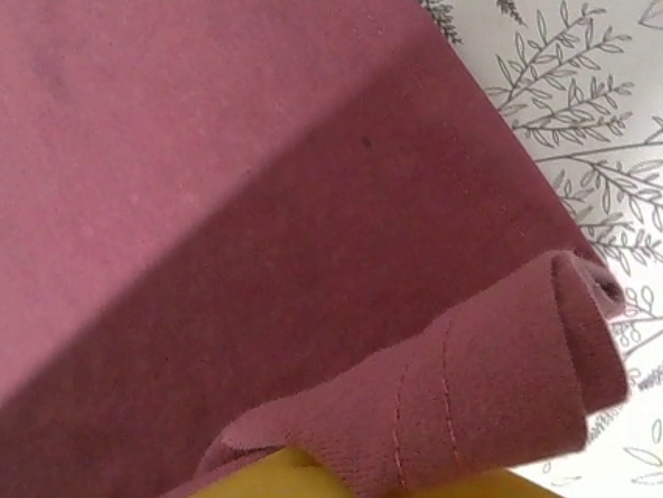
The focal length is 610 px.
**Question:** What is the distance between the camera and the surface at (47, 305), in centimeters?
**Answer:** Roughly 23.1 centimeters from the viewpoint.

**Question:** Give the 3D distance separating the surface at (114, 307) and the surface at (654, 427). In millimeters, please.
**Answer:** The distance is about 178 millimeters.

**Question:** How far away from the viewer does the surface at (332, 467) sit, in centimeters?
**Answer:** The camera is 7.8 centimeters from the surface at (332, 467).

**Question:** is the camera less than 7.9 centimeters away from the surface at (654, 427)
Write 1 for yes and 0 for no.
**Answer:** 0

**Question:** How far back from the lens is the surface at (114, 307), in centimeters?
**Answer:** That's 22.1 centimeters.

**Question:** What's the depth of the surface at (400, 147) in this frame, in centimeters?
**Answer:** About 18.1 centimeters from the camera.

